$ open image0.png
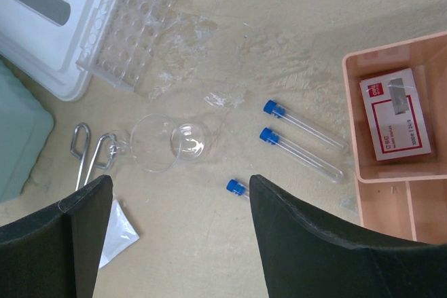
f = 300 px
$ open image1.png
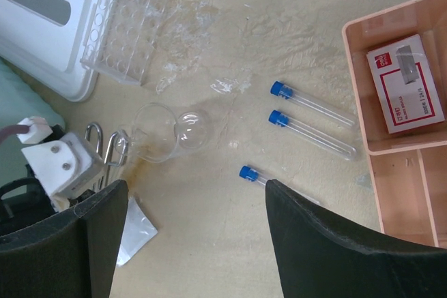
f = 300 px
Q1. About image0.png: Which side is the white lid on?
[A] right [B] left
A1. [B] left

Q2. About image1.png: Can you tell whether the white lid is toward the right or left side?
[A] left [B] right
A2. [A] left

